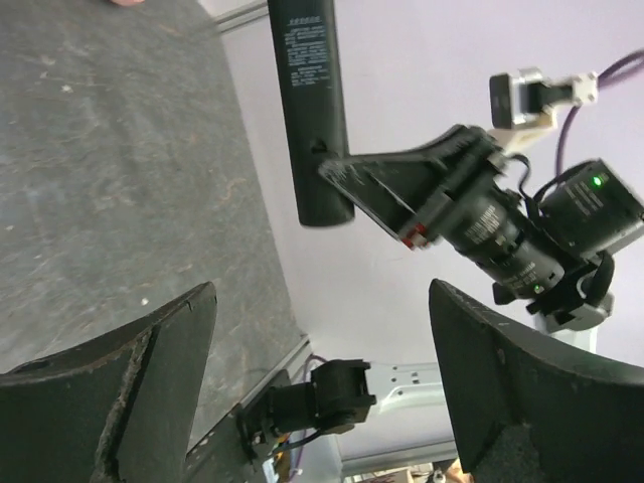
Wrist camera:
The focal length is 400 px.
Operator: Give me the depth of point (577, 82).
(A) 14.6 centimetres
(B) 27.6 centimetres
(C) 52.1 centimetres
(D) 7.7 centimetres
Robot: B
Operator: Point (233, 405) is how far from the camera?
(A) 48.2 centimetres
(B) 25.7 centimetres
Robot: A
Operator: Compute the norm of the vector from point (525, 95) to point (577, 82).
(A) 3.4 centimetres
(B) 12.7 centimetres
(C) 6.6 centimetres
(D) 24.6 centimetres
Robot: A
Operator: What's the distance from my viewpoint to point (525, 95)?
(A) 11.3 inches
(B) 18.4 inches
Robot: A
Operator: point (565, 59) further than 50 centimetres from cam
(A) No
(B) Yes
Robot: B
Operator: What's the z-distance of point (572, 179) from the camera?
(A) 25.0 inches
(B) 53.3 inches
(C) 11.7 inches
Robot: C
